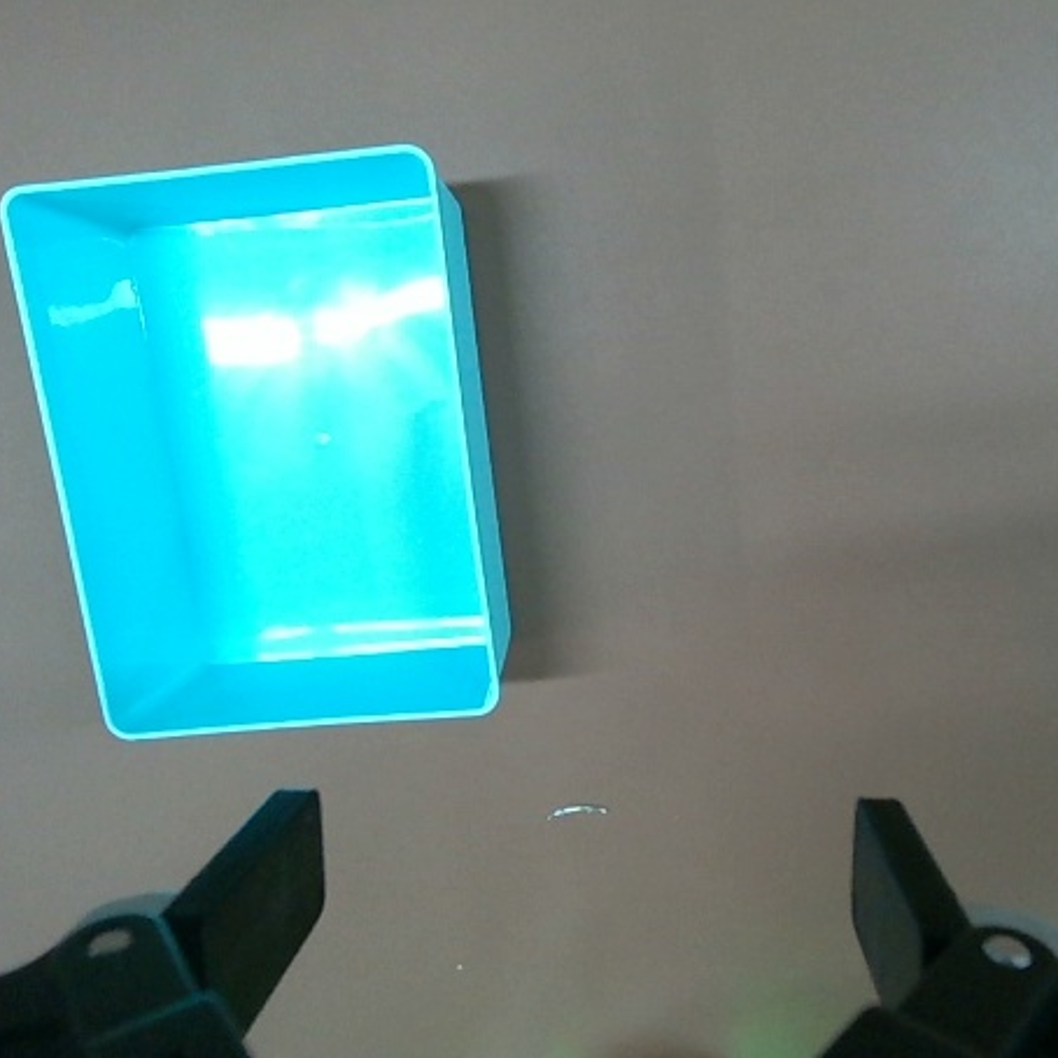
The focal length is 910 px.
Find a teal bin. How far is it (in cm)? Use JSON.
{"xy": [476, 499], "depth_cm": 52.6}
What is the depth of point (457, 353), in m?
0.506
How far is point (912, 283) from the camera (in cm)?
57.3
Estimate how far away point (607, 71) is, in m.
0.554
